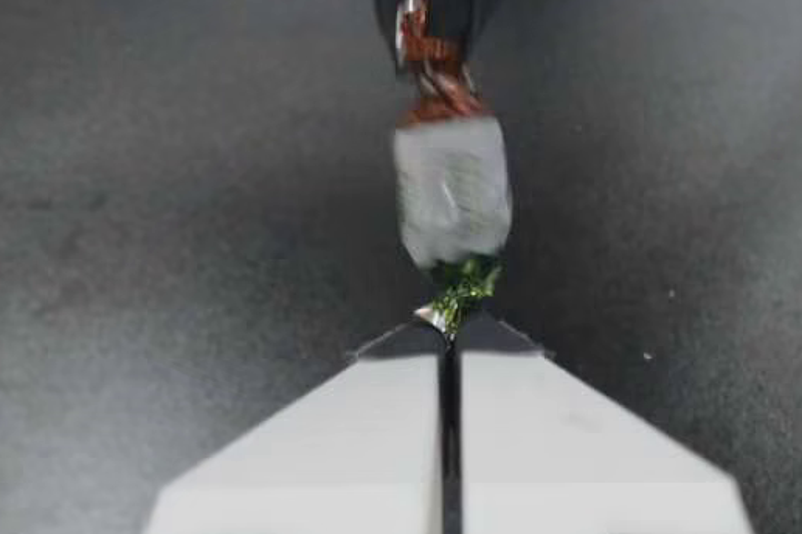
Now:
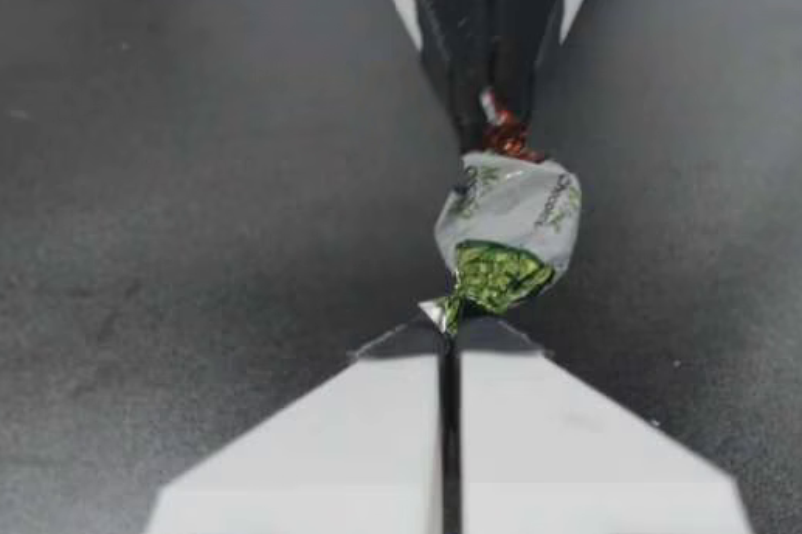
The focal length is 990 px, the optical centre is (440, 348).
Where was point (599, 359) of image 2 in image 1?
[591, 287]
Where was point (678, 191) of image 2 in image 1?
[678, 108]
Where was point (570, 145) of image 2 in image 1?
[564, 53]
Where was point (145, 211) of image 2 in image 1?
[109, 117]
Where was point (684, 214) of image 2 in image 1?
[684, 133]
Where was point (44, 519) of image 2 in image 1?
[8, 446]
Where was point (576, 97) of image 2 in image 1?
[572, 1]
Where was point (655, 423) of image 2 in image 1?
[647, 355]
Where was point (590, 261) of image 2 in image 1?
[583, 181]
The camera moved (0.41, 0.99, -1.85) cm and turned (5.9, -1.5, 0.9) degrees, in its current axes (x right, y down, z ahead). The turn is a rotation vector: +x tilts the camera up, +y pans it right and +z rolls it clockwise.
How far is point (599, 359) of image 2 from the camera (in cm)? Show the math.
In image 1: (591, 287)
Lens distortion: small
Corrected for the turn = (591, 287) rotated by (-5.9, 1.5, -0.9) degrees = (617, 386)
Parallax in y = 386 - 359 = 27 px
Pixels from centre = 386 - 348 = 38 px
Depth = (focal length × move down - pixels from centre × move ahead) / parallax = (990 × 0.99 - 38 × (-1.85)) / 27 = (980.1 - (-70.3)) / 27 = 1050.4 / 27 = 38.9 cm
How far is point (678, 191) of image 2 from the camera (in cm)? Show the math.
In image 1: (678, 108)
Lens distortion: small
Corrected for the turn = (678, 108) rotated by (-5.9, 1.5, -0.9) degrees = (698, 209)
Parallax in x = 698 - 678 = 20 px
Pixels from centre = 698 - 440 = 258 px
Depth = (focal length × move right - pixels from centre × move ahead) / parallax = (990 × 0.41 - 258 × (-1.85)) / 20 = (405.9 - (-477.3)) / 20 = 883.2 / 20 = 44.2 cm
